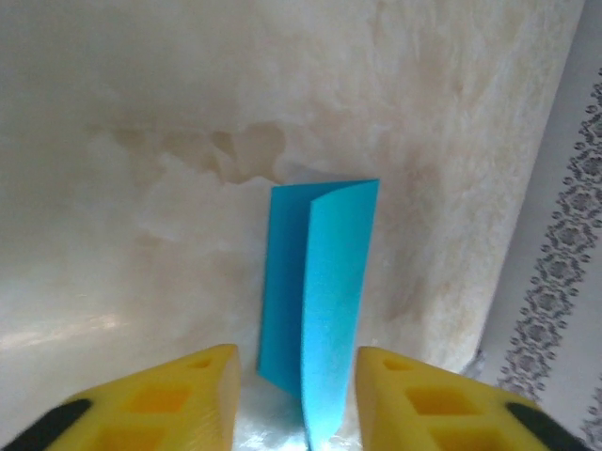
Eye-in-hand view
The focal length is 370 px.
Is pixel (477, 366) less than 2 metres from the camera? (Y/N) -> Y.
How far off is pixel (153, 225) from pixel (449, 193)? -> 0.284 metres.
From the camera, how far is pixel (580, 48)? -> 0.605 metres.
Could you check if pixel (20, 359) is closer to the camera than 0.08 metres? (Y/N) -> N.
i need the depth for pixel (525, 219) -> 0.652 metres.
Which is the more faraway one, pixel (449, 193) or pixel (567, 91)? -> Pixel (567, 91).
